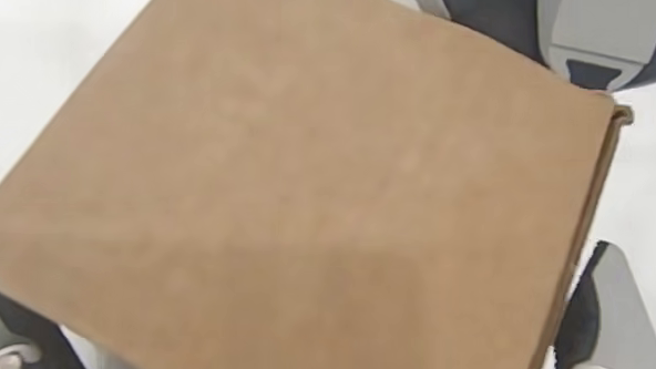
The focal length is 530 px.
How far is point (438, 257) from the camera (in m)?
0.081
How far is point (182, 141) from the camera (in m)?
0.081
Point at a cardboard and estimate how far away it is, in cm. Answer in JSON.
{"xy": [313, 202], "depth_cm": 8.0}
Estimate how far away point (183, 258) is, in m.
0.074
